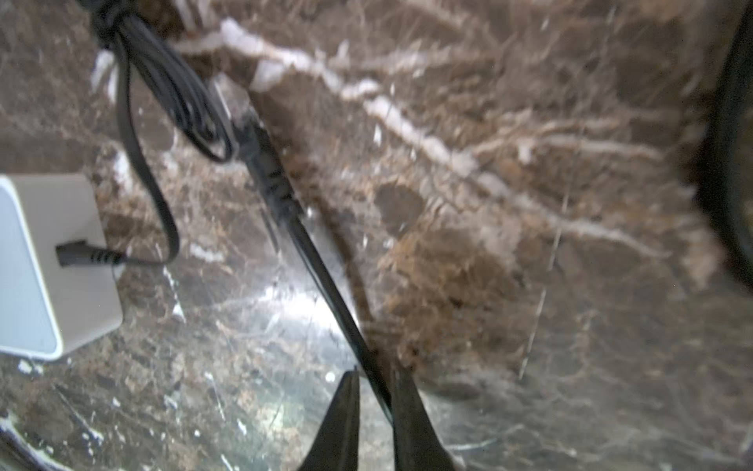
Operator: To grab the small black plug @ <87, 256> from the side while staying clear of the thicker ribbed plug @ <269, 175>, approach from its left or right side, camera's view?
Robot: Left.
Operator: A curtain drawn across the picture starting from the right side would cover which first, the small black plug @ <87, 256> or the thicker ribbed plug @ <269, 175>?
Robot: The thicker ribbed plug.
